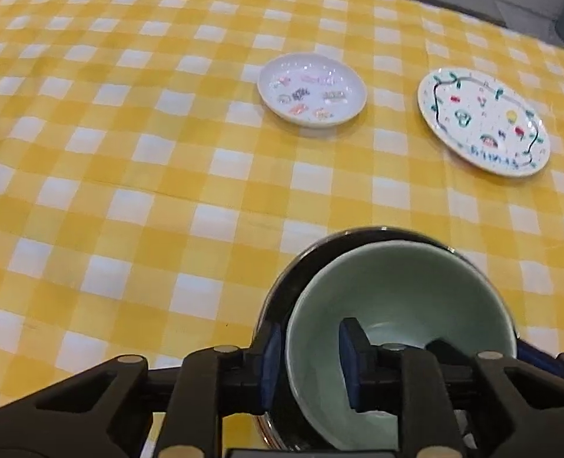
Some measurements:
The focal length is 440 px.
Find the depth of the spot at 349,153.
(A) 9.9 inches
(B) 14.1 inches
(B) 14.1 inches
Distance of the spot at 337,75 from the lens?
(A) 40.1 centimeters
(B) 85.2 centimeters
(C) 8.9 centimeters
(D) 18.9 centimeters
(A) 40.1 centimeters
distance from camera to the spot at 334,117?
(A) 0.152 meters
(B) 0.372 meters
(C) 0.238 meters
(B) 0.372 meters
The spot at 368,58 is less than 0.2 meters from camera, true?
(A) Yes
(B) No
(B) No
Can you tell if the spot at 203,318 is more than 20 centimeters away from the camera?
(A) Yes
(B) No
(A) Yes
